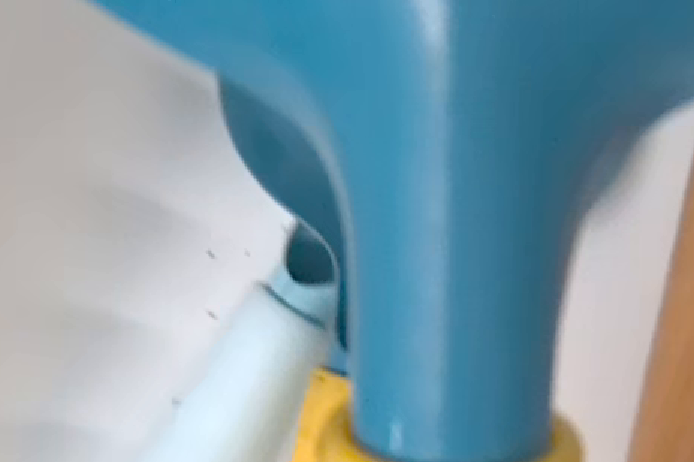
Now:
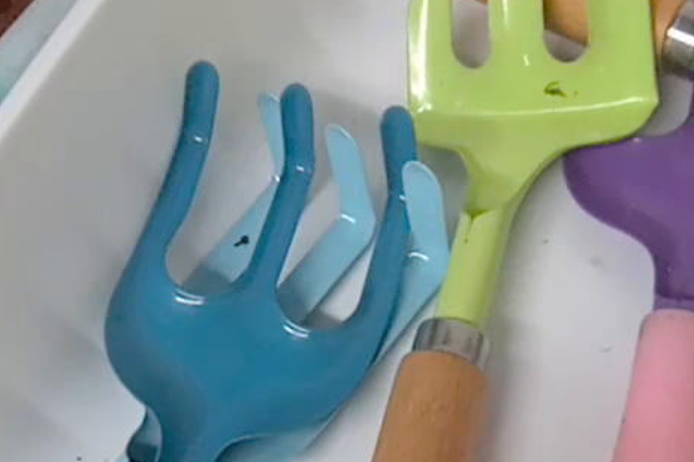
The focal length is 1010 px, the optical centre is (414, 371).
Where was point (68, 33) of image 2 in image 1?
out of view
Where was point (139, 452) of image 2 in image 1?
[303, 258]
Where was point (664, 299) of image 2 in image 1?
out of view
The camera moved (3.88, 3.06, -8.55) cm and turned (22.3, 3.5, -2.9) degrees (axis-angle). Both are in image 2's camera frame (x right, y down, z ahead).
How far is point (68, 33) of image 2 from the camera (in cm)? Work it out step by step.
Same point in image 1: out of view, so can't triangulate
Estimated depth ~ 24.5 cm
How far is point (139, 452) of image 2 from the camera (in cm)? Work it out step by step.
Same point in image 1: (303, 258)
Lens distortion: small, but non-square pixels can throw off triangulation
Estimated depth ~ 26.0 cm
